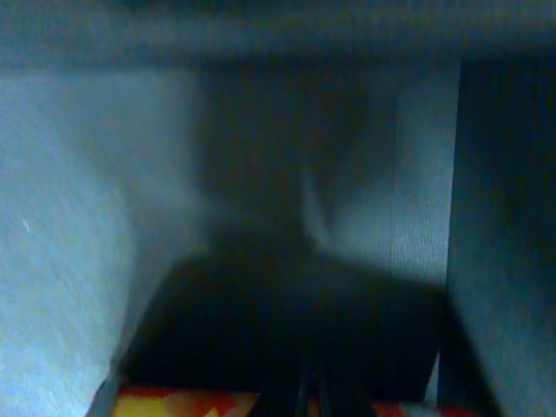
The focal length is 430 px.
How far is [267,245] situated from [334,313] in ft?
0.097

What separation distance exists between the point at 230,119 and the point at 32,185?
0.169 ft

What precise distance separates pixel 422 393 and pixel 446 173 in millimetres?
70

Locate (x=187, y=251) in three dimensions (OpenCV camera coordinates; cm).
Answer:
(-2.5, 1.2, 12.1)

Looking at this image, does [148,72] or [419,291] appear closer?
[148,72]

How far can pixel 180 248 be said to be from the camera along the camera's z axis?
0.120 meters

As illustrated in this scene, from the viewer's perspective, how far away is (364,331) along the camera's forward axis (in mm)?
130

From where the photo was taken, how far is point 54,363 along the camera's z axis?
0.409 ft

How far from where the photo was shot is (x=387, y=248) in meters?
0.125

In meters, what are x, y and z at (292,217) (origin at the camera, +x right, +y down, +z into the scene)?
(0.004, 0.003, 0.120)

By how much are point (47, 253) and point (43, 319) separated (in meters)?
0.019

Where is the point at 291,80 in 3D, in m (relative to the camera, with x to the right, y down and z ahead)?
(0.004, -0.033, 0.112)

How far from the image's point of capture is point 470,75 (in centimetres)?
11.1

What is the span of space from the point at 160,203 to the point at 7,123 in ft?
0.129

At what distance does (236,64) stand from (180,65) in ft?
0.044

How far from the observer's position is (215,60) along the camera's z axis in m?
0.106

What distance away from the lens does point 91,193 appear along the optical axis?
0.114 metres

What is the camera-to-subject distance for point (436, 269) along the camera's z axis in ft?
0.417

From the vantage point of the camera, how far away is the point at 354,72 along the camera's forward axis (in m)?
0.112
